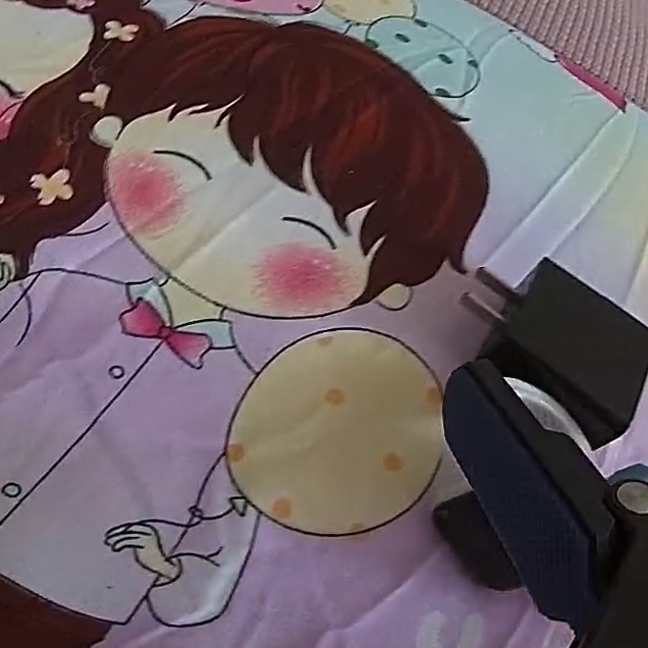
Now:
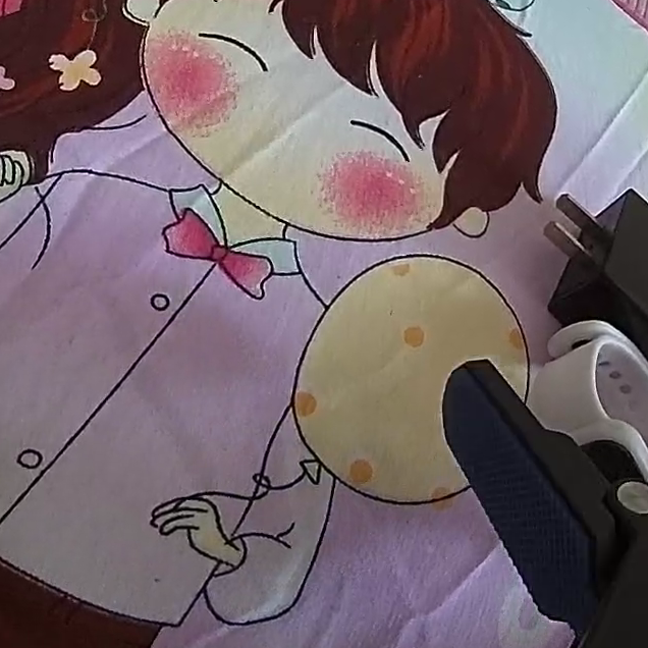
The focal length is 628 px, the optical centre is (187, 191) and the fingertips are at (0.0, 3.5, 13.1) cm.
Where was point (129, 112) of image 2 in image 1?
[95, 220]
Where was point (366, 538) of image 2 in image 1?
[286, 562]
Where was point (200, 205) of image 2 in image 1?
[151, 294]
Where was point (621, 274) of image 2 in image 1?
[528, 337]
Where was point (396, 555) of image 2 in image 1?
[315, 578]
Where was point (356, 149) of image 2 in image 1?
[286, 241]
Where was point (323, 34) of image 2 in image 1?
[263, 142]
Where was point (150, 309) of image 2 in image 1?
[108, 377]
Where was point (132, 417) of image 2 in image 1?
[92, 460]
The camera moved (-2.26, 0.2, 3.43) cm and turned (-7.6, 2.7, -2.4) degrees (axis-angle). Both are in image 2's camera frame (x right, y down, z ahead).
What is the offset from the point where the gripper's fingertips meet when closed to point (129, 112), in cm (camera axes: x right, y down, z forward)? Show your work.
In image 1: (95, 220)
Lens distortion: small
With the camera's turn undone = (95, 220) rotated by (7.6, -2.7, 2.4) degrees = (65, 132)
Parallax in x = 65 - 129 = -64 px
Pixels from centre = 65 - 187 = -122 px
Depth = (focal length * move right - pixels from centre * move ahead) / parallax = (628 * (-2.26) - (-122) * 3.43) / (-64) = (-1419.28 - (-418.46)) / (-64) = -1000.82 / (-64) = 15.6 cm
Right of the camera = (x - centre x) * depth / focal length = (129 - 187) * 15.6 / 628 = -1.4 cm
Down from the camera = (y - centre y) * depth / focal length = (112 - 191) * 15.6 / 628 = -2.0 cm
Offset = (right, down, depth) - fingertips = (-1.4, -2.0, 15.6) - (0.0, 3.5, 13.1) = (-1.4, -5.5, 2.5) cm
Would closing now pinch that exact spot? no
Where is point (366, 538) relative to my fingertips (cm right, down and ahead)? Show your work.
In image 1: (286, 562)
Lens distortion: too large to triangulate
Depth by eye ≈ 11.2 cm
Right of the camera ≈ 3.7 cm
Down from the camera ≈ 7.2 cm
Offset = (right, down, depth) - fingertips = (3.7, 7.2, 11.2) - (0.0, 3.5, 13.1) = (3.7, 3.7, -1.9) cm
Would closing now pinch that exact spot? no
